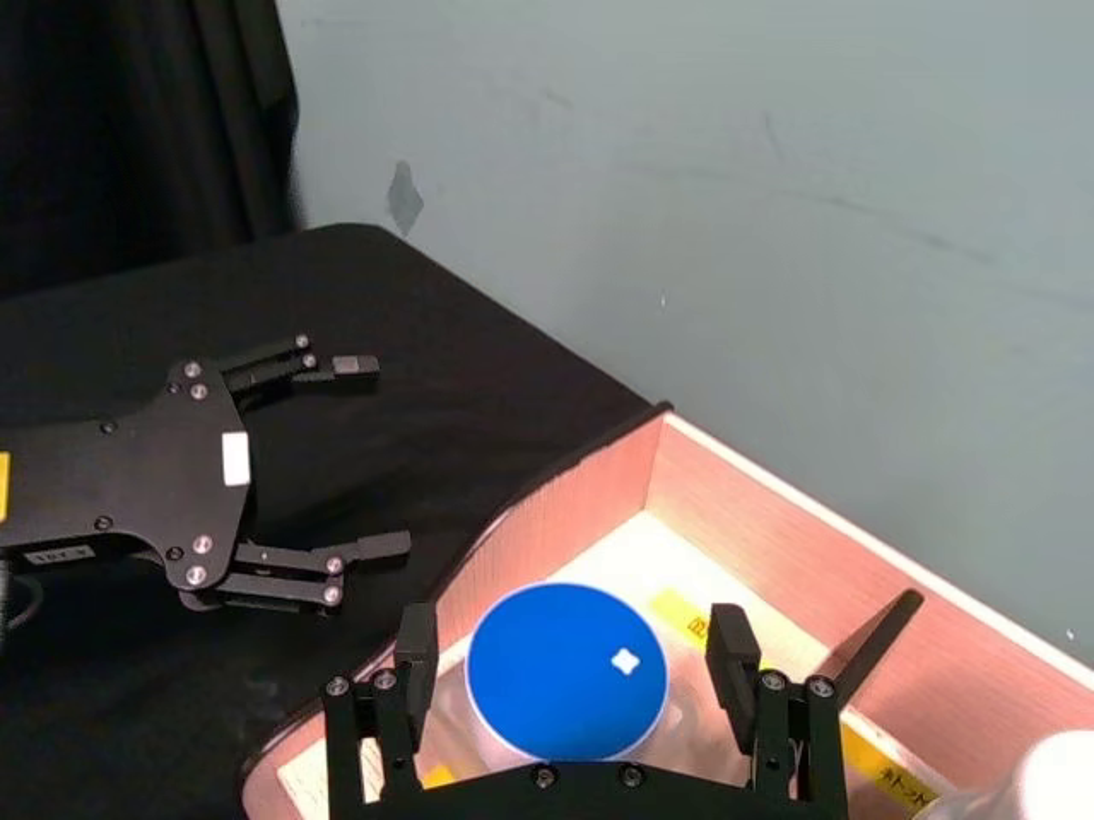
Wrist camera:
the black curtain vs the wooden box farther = black curtain
